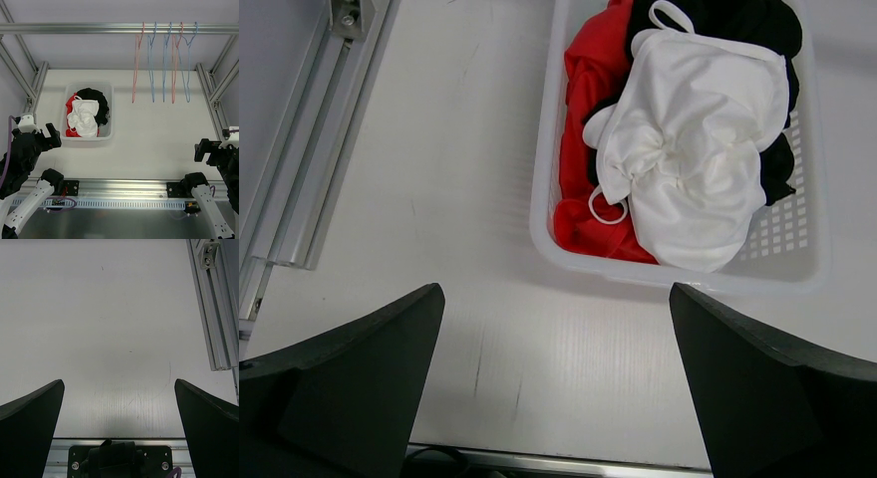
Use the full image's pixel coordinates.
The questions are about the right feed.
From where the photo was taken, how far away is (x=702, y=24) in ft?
1.007

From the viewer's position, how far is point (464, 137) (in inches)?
16.94

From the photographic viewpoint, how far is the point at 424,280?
38.7 centimetres

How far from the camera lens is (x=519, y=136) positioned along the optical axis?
439 mm

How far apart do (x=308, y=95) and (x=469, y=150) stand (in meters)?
0.172

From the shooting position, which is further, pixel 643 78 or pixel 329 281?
pixel 329 281

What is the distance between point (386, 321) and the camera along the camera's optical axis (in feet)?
0.335

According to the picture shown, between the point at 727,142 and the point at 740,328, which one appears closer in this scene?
the point at 740,328

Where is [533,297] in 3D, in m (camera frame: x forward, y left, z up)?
(0.396, 0.027, -0.053)

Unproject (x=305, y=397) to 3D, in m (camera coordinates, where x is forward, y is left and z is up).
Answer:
(0.069, 0.046, -0.027)

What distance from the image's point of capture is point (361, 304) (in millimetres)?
374

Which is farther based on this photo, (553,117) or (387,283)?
(387,283)

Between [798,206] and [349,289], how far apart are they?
434 millimetres

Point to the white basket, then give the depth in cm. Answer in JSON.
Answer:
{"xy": [677, 275], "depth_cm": 31.6}

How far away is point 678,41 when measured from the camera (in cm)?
28.9

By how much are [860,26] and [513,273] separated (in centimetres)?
60.5

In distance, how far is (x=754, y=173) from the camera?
300mm

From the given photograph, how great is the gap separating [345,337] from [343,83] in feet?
1.324
